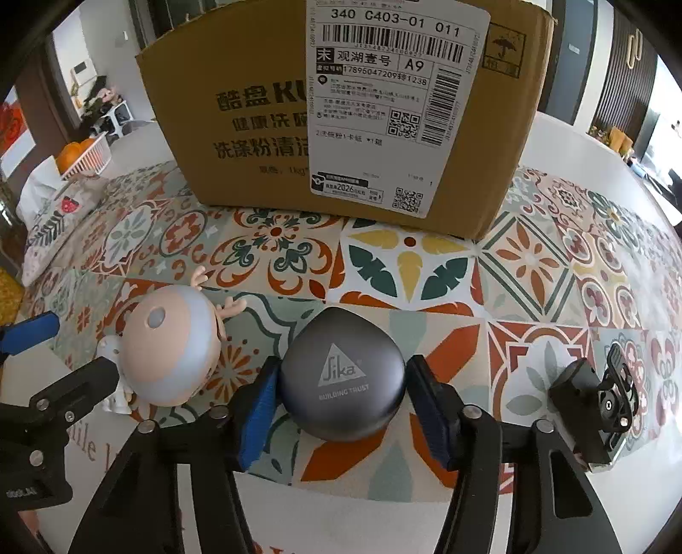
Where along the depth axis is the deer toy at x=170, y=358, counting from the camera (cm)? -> Roughly 10.2 cm.
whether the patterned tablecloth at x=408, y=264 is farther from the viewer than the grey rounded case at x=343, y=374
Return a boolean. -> True
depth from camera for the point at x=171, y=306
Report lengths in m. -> Looks like 0.114 m.
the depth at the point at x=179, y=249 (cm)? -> Roughly 17.7 cm.
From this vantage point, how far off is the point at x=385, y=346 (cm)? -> Somewhere near 10.6 cm.
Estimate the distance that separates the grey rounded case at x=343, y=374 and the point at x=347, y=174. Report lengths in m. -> It's about 0.107 m.
